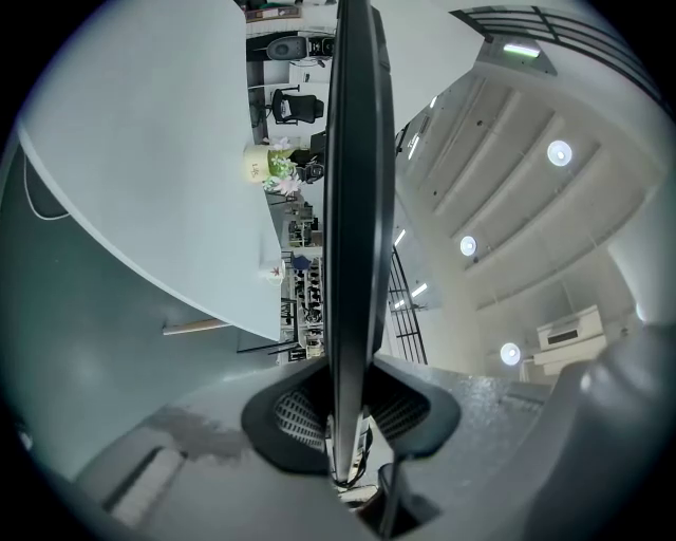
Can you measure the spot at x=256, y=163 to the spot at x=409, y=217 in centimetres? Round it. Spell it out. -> Six hundred fifty-five centimetres
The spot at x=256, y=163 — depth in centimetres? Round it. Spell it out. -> Thirty-nine centimetres
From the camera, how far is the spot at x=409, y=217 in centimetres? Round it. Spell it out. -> Five hundred ninety-one centimetres
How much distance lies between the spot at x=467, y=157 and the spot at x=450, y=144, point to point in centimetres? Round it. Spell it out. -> Eighty-six centimetres
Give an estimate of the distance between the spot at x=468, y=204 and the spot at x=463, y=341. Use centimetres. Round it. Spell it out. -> Four hundred thirty-seven centimetres
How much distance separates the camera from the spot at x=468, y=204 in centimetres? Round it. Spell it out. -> Four hundred nineteen centimetres
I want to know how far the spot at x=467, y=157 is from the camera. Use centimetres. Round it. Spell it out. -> Three hundred sixty-five centimetres
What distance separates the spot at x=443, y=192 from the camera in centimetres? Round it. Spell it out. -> Four hundred ninety centimetres
